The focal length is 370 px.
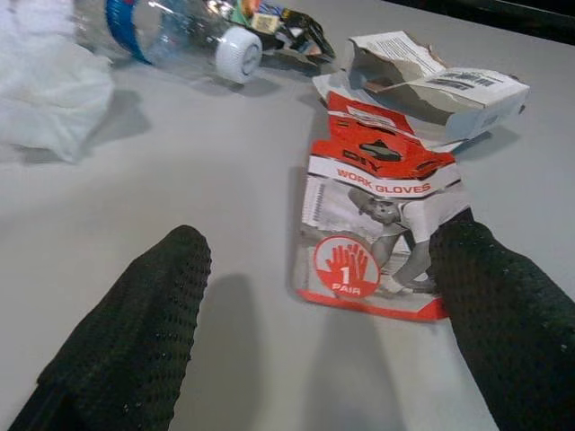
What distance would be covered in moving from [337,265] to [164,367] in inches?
2.90

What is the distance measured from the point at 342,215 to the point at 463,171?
97 mm

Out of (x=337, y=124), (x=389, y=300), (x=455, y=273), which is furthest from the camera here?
(x=337, y=124)

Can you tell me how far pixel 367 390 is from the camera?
10.1 cm

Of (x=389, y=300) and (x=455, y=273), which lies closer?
(x=455, y=273)

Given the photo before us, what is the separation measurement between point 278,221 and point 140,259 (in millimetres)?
71

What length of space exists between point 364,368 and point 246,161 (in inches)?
4.13

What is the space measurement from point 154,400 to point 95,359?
0.01 metres

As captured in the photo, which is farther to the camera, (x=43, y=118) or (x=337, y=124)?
(x=337, y=124)

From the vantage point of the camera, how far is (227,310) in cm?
11.1

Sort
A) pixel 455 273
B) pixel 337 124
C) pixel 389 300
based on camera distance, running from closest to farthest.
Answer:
pixel 455 273
pixel 389 300
pixel 337 124

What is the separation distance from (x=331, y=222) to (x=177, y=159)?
0.07 m

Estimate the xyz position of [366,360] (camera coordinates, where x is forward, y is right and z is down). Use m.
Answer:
(0.107, 0.023, 0.043)

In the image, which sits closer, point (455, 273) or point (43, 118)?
point (455, 273)

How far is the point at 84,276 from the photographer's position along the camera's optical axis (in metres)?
0.11

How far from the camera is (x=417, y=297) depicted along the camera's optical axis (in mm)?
124

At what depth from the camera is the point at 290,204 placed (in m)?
0.15

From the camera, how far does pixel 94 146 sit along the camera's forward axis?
0.525 ft

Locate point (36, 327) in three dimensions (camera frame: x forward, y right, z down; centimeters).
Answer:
(9.6, -6.7, 3.0)

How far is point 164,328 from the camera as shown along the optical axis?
68mm

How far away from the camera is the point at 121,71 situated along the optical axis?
0.722ft

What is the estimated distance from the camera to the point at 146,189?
146 mm

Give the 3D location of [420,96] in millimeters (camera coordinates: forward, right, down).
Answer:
(216, 78, -71)
